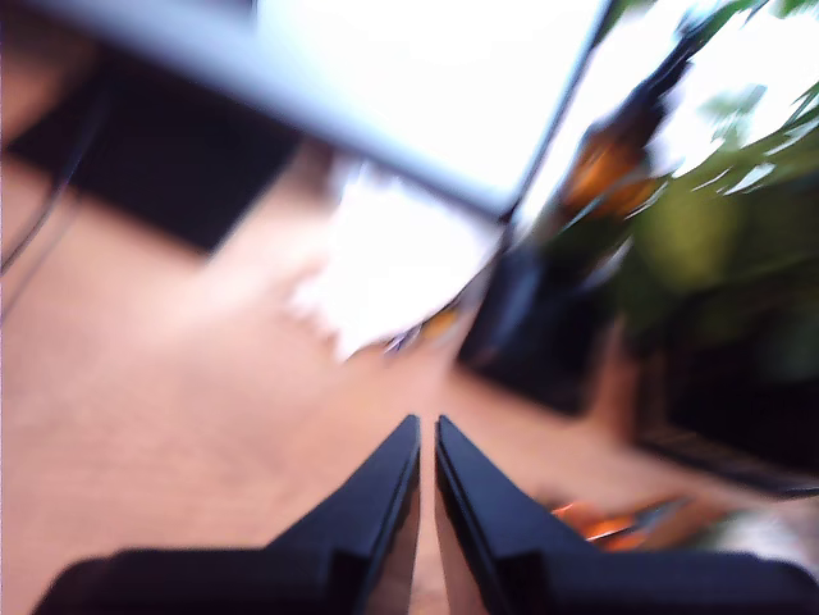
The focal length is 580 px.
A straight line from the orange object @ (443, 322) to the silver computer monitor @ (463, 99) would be 17.9 cm long.
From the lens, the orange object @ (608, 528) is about 35.2 cm away.
